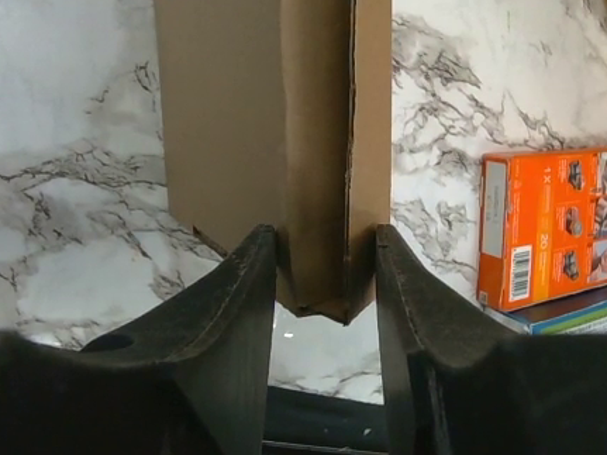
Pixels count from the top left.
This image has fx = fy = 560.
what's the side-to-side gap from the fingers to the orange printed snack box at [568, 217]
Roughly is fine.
Right 6 in

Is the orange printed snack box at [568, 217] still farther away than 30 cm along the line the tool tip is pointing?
No

